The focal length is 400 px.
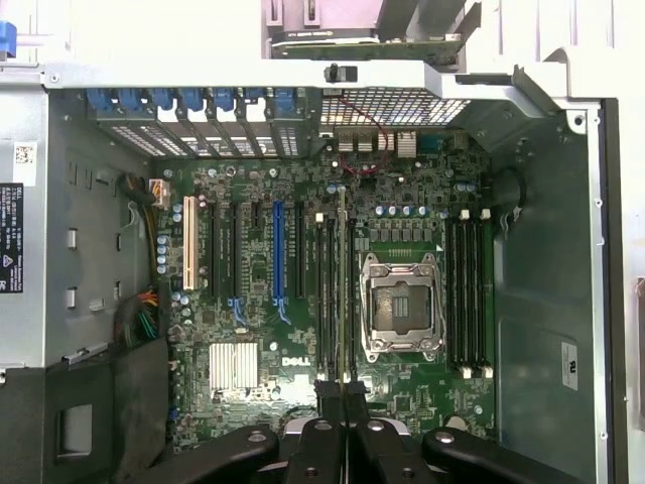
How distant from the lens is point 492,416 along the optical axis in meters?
0.380

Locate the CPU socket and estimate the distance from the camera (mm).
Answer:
[402,306], 378 mm

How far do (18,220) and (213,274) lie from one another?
16.9cm

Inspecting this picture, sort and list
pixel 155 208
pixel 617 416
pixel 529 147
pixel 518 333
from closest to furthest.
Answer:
pixel 617 416 → pixel 529 147 → pixel 518 333 → pixel 155 208

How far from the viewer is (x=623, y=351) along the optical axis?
0.763 feet

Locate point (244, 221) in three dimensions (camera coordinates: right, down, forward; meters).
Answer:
(-0.074, -0.024, 0.379)

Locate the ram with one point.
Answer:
(343, 292)

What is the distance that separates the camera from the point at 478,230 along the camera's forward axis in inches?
15.03

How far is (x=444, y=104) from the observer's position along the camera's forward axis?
300 mm

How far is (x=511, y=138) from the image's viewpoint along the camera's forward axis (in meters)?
0.299

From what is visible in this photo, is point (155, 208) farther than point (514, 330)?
Yes

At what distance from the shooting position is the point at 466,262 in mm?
382

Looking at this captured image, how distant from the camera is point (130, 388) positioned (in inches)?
11.05

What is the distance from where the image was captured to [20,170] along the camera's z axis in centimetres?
22.9

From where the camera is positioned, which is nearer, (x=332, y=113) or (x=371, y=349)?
(x=332, y=113)

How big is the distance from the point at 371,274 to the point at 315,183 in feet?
0.336

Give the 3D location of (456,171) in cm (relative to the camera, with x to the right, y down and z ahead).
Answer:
(13.1, -7.3, 38.7)

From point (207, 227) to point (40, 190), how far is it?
0.157 m

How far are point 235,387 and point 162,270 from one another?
12.8 cm
